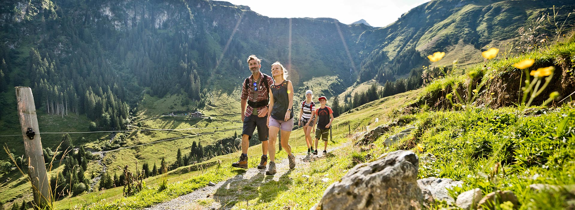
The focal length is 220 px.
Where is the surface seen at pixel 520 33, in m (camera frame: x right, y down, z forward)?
(6.51, -2.00, 6.21)

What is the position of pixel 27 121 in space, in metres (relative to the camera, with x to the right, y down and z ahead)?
(-6.51, 0.40, 5.57)

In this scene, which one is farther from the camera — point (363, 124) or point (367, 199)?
point (363, 124)

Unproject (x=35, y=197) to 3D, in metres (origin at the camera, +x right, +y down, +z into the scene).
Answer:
(-5.94, 2.17, 5.25)

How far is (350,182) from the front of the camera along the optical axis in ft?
8.84

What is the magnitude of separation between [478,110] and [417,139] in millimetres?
1265

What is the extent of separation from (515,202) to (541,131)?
148 centimetres

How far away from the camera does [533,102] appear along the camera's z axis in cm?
461

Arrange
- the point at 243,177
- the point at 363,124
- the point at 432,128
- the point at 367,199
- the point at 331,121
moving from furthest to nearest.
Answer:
the point at 363,124 → the point at 331,121 → the point at 243,177 → the point at 432,128 → the point at 367,199

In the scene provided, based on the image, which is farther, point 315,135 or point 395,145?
point 315,135

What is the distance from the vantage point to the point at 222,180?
7.48 metres

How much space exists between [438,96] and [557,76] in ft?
11.4

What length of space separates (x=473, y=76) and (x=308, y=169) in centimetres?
587

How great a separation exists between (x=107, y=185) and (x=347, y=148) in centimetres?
9170

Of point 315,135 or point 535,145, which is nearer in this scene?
point 535,145

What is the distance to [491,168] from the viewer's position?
2.70 m

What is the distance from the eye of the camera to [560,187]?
172 cm

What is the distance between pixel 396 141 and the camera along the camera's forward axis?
5773 millimetres

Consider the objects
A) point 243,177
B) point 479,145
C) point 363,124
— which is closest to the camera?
point 479,145

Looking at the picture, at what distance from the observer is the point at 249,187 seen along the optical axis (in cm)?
635

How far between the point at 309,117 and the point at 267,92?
4027 mm

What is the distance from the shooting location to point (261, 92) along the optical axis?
7.65 meters

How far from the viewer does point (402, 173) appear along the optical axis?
2637 mm
